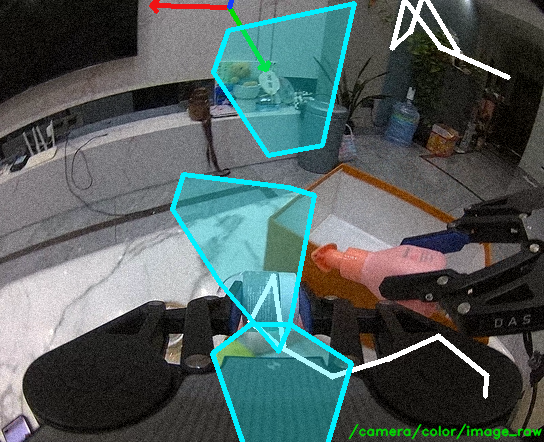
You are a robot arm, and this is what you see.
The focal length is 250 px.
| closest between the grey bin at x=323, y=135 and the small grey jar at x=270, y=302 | small grey jar |
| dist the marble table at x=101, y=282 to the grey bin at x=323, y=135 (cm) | 127.1 |
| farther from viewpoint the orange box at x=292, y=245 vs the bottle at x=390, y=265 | orange box |
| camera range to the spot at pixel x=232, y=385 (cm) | 4.8 |
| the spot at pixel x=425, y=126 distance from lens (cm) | 208.3 |
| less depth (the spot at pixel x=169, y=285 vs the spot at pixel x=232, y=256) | spot at pixel x=169, y=285 |
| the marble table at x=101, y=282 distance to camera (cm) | 31.9 |
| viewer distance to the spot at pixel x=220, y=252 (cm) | 39.3 |
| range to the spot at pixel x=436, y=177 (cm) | 170.2 |
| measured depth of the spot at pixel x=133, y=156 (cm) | 107.5 |
